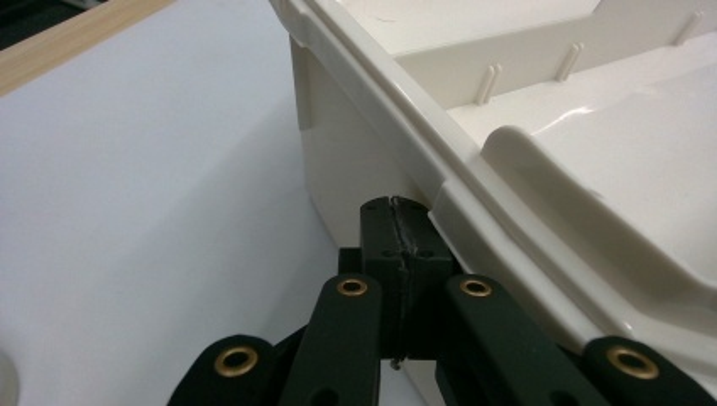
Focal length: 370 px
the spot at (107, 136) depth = 9.7 inches
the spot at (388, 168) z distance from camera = 4.7 inches
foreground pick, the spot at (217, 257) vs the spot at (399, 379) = the spot at (399, 379)
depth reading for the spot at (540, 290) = 2.7 inches
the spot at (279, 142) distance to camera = 10.1 inches
